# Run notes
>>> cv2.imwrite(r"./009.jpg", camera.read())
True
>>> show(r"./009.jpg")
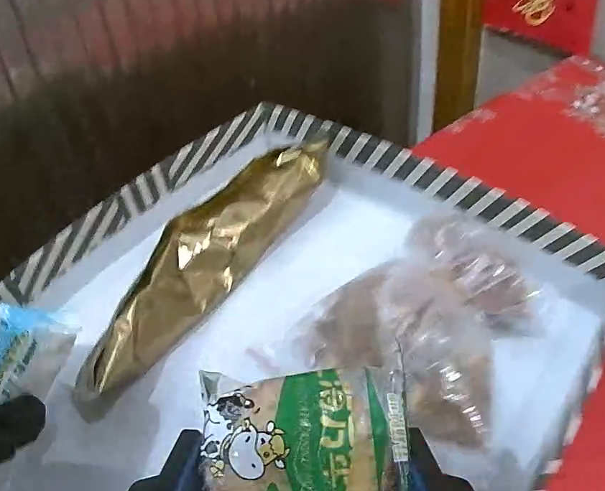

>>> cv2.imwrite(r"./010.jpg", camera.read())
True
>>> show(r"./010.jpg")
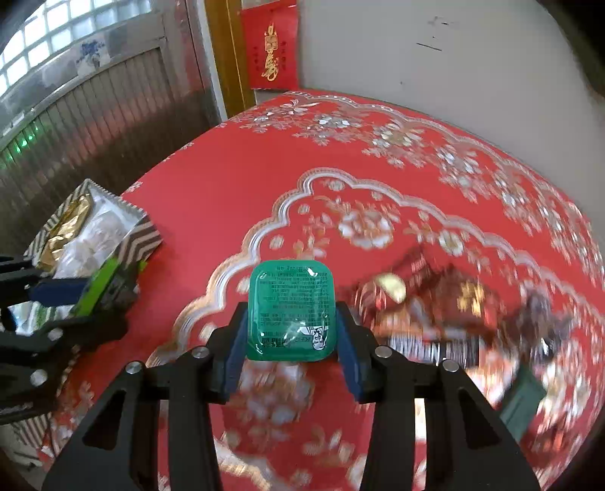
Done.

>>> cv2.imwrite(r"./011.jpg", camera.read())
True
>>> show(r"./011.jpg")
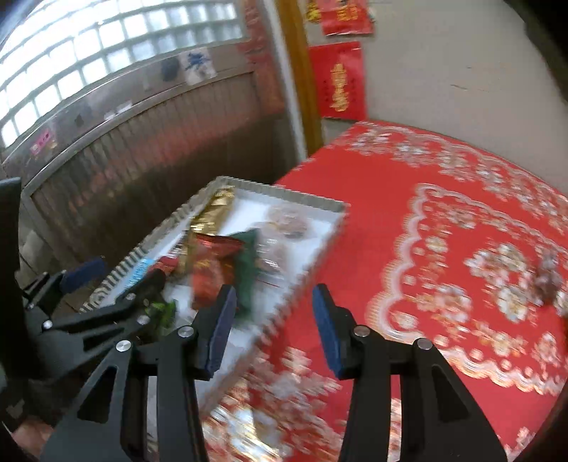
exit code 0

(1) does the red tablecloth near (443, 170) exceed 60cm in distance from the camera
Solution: No.
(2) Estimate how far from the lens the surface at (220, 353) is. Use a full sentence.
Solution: The depth of the surface at (220, 353) is 7.7cm.
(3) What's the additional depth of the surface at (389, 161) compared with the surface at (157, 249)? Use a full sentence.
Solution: The surface at (389, 161) sits deeper in the scene than the surface at (157, 249), by 6.5cm.
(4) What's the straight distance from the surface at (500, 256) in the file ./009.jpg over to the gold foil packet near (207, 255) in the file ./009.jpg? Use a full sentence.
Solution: As the crow flies, the surface at (500, 256) in the file ./009.jpg to the gold foil packet near (207, 255) in the file ./009.jpg is 12.6cm.
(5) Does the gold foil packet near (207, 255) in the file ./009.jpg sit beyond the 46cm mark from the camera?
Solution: No.
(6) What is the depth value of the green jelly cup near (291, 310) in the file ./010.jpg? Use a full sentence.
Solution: The camera is separated from the green jelly cup near (291, 310) in the file ./010.jpg by 10.7cm.
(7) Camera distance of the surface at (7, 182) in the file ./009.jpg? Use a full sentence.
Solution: The distance between the lens and the surface at (7, 182) in the file ./009.jpg is 29.8cm.
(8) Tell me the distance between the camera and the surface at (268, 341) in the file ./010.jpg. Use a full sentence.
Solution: Relative to the camera, the surface at (268, 341) in the file ./010.jpg sits at a depth of 10.1cm.
